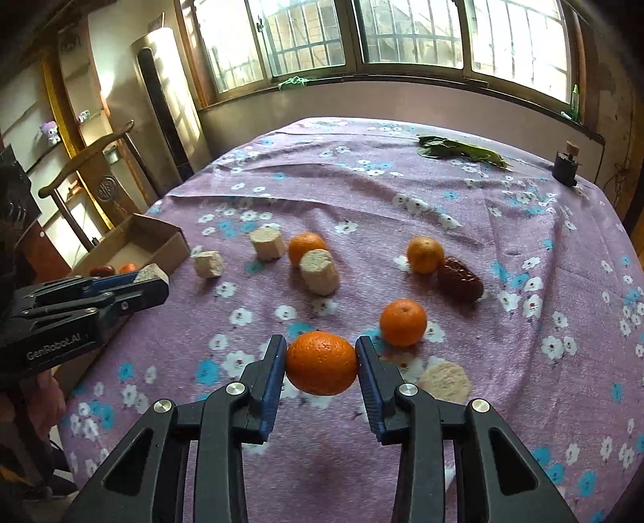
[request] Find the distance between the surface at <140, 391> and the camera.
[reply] 16.6 cm
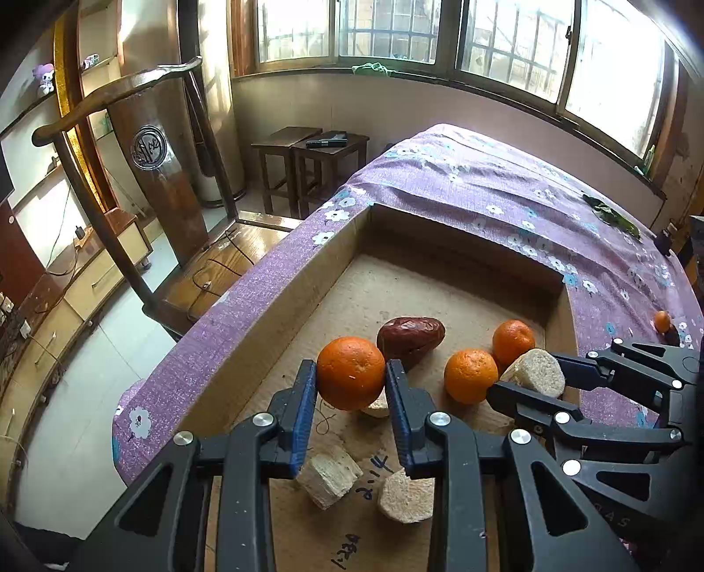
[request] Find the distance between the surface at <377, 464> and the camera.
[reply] 13.0 cm
